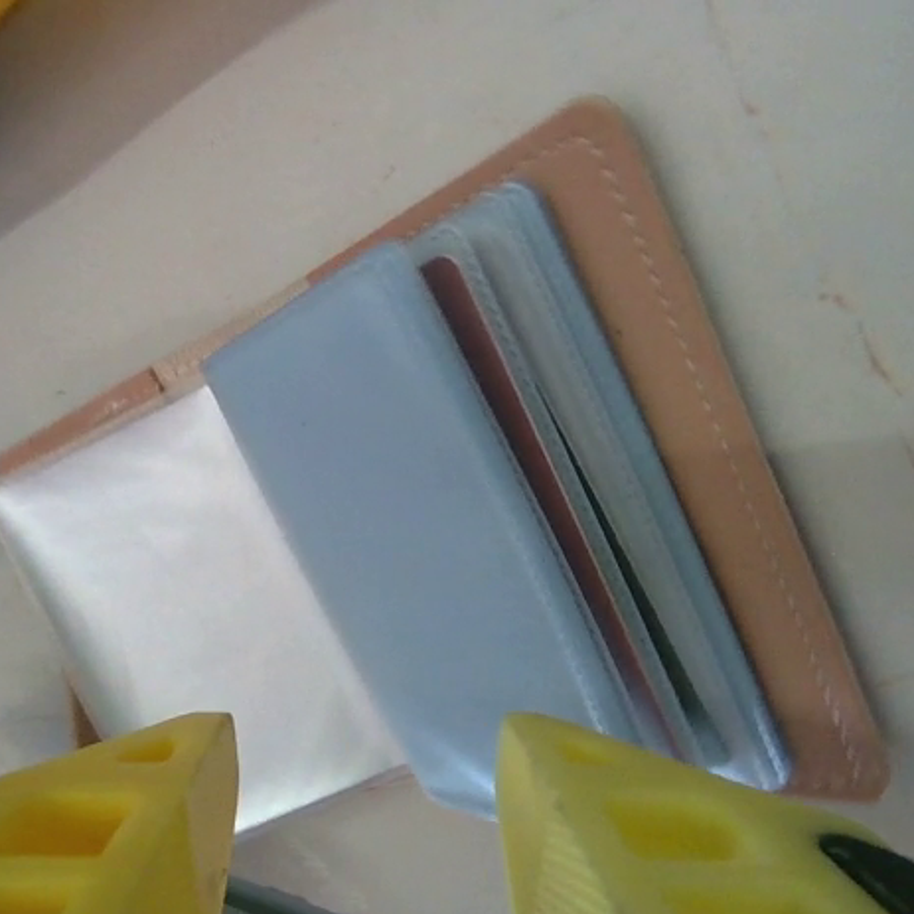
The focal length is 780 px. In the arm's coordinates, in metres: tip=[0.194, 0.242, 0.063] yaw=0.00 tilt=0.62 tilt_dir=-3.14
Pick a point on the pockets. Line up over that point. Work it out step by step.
Pockets: at (381, 514)
Going straight down, the gripper lands at: (479, 631)
Error right in the image ≈ -0.017 m
Error up in the image ≈ 0.014 m
Image right, in the arm's axes = (cos(yaw), sin(yaw)) = (cos(0.00), sin(0.00)) = (1.000, 0.000)
Image up, in the arm's axes = (-sin(yaw), cos(yaw)) = (0.000, 1.000)
Move = error right × image right + error up × image up = -0.017 × (1.000, 0.000) + 0.014 × (0.000, 1.000) = (-0.017, 0.014) m
New position = tip + move = (0.194, 0.242) + (-0.017, 0.014) = (0.177, 0.256) m
Length of the move = √((-0.017)² + 0.014²) = 0.022 m
Lined up before moving (within 0.02 m)? 0.022 ≥ 0.02, so no
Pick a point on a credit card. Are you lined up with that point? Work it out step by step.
Credit card: at (524, 445)
Going straight down, the gripper lands at: (479, 631)
Error right in the image ≈ 0.001 m
Error up in the image ≈ 0.028 m
Image right, in the arm's axes = (cos(yaw), sin(yaw)) = (cos(0.00), sin(0.00)) = (1.000, 0.000)
Image up, in the arm's axes = (-sin(yaw), cos(yaw)) = (0.000, 1.000)
Move = error right × image right + error up × image up = 0.001 × (1.000, 0.000) + 0.028 × (0.000, 1.000) = (0.001, 0.028) m
New position = tip + move = (0.194, 0.242) + (0.001, 0.028) = (0.195, 0.270) m
Length of the move = √(0.001² + 0.028²) = 0.028 m
Lined up (within 0.02 m)? 0.028 ≥ 0.02, so no
